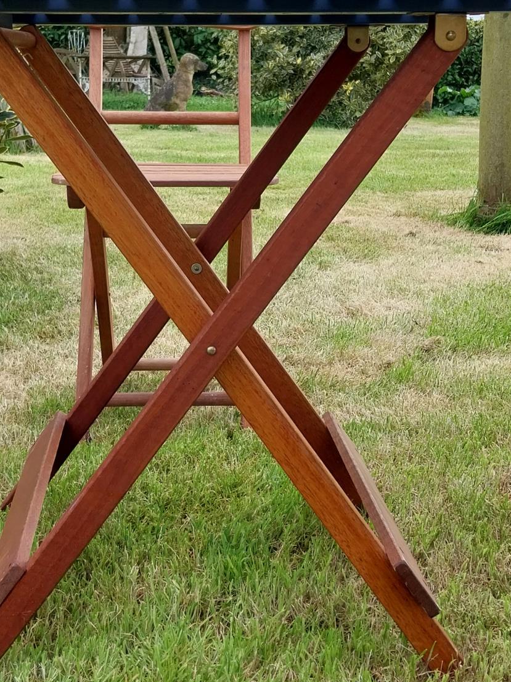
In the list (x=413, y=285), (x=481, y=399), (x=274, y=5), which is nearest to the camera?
(x=274, y=5)

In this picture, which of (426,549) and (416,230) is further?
(416,230)

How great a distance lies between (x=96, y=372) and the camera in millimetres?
2877

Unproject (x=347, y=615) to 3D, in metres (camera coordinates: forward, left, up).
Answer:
(1.68, -0.14, -0.43)

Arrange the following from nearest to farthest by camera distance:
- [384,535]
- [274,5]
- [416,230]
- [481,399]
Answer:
[274,5] → [384,535] → [481,399] → [416,230]

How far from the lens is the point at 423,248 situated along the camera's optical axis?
15.9 ft

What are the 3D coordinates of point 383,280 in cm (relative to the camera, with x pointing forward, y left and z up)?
(413, -50, 24)

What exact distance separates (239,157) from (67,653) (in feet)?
5.73

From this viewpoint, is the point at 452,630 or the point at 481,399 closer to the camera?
the point at 452,630

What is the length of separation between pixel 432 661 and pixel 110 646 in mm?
459

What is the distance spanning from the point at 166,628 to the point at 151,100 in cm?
1130

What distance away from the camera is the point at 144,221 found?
1485 mm

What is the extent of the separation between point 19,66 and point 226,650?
0.86m

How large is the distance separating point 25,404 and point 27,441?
28 centimetres

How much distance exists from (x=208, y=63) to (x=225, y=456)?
11.5 m

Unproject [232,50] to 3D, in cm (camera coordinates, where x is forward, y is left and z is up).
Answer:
(1195, 27, 334)

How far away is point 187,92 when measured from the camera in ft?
40.2

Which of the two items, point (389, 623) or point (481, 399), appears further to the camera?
point (481, 399)

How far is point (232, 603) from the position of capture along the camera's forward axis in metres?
1.68

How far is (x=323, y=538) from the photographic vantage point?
6.34 feet

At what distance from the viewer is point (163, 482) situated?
215 centimetres

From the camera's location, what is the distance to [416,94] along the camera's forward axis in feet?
4.58

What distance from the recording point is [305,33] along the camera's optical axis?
37.0ft
